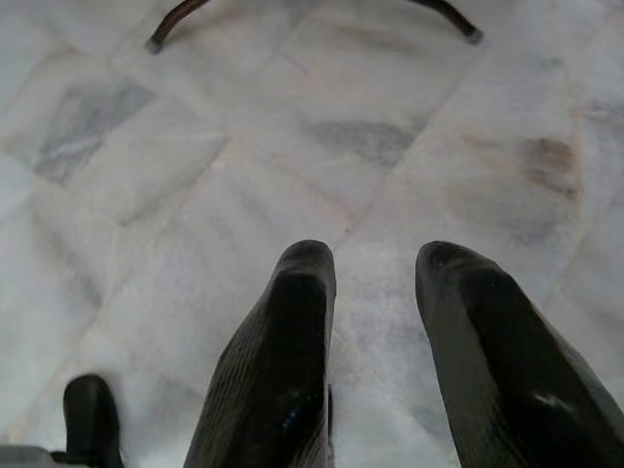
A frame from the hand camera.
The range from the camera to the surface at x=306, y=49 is 84 cm.
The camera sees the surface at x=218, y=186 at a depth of 75 cm.
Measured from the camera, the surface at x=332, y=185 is 74 cm away.
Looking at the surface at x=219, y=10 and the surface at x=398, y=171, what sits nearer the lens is the surface at x=398, y=171.
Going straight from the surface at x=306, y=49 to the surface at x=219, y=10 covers 21 cm.
